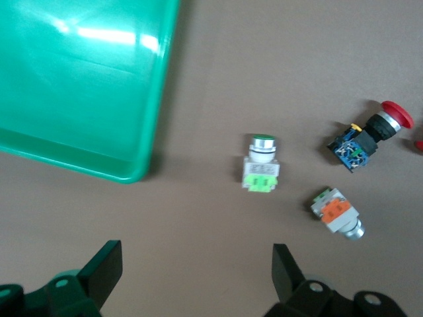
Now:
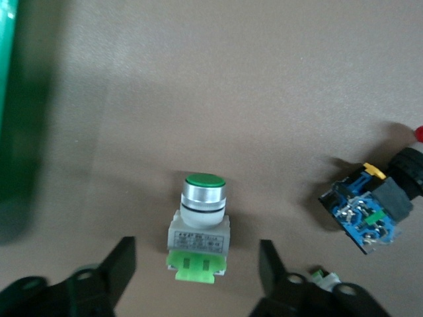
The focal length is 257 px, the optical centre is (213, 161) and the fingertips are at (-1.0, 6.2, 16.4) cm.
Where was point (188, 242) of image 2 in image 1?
[257, 169]
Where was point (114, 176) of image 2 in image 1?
[210, 136]
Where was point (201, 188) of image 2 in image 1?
[263, 140]
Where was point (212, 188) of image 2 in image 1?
[268, 140]
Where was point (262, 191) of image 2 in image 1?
[294, 143]
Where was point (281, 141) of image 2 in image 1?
[304, 114]
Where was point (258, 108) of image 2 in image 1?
[291, 95]
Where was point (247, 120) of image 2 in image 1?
[285, 102]
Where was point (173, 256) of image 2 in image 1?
[248, 178]
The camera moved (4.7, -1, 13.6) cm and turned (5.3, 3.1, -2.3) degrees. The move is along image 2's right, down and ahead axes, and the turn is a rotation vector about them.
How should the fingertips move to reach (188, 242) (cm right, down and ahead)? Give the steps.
In image 1: (257, 169)
Lens distortion: small
With the camera's turn undone = (257, 169) rotated by (-5.3, -3.1, 2.3) degrees = (242, 194)
Disparity in x = 242 - 188 = 54 px
Pixels from centre = 242 - 213 = 29 px
Depth = (focal length * move right - pixels from centre * move ahead) / disparity = (257 * 4.7 - 29 * 13.6) / 54 = (1207.9 - 394.4) / 54 = 813.5 / 54 = 15.1 cm
Right of the camera = (x - centre x) * depth / focal length = (188 - 213) * 15.1 / 257 = -1.5 cm
Down from the camera = (y - centre y) * depth / focal length = (242 - 161) * 15.1 / 257 = 4.8 cm
From the fingertips = (right, down, depth) - fingertips = (-1.5, 4.8, 15.1) - (-1.0, 6.2, 16.4) = (-0.5, -1.4, -1.3) cm
Between the fingers? maybe
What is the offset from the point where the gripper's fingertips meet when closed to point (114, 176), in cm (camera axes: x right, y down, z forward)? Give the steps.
In image 1: (210, 136)
Lens distortion: small
With the camera's turn undone = (210, 136) rotated by (-5.3, -3.1, 2.3) degrees = (197, 159)
Disparity in x = 197 - 114 = 83 px
Pixels from centre = 197 - 213 = -16 px
Depth = (focal length * move right - pixels from centre * move ahead) / disparity = (257 * 4.7 - (-16) * 13.6) / 83 = (1207.9 - (-217.6)) / 83 = 1425.5 / 83 = 17.2 cm
Right of the camera = (x - centre x) * depth / focal length = (114 - 213) * 17.2 / 257 = -6.6 cm
Down from the camera = (y - centre y) * depth / focal length = (176 - 161) * 17.2 / 257 = 1.0 cm
From the fingertips = (right, down, depth) - fingertips = (-6.6, 1.0, 17.2) - (-1.0, 6.2, 16.4) = (-5.6, -5.2, 0.8) cm
Between the fingers? no
